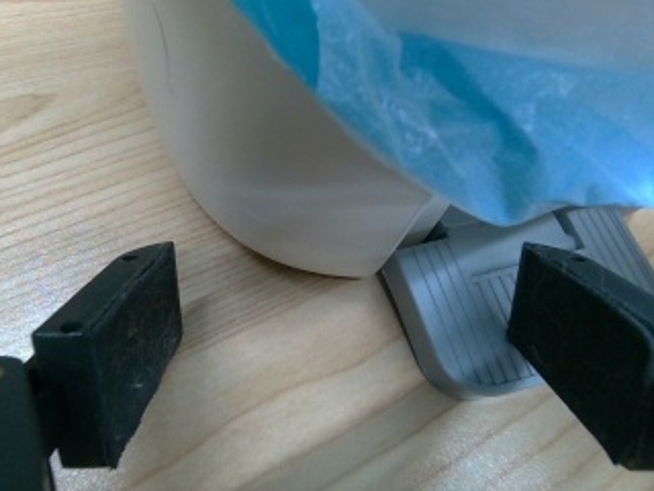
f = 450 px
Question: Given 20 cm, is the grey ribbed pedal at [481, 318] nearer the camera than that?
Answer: Yes

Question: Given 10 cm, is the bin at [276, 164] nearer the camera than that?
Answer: Yes

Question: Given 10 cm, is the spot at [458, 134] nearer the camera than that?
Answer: Yes

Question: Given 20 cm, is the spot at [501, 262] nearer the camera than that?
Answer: Yes

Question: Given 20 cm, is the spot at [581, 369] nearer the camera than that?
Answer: Yes

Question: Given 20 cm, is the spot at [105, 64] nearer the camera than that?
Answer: Yes

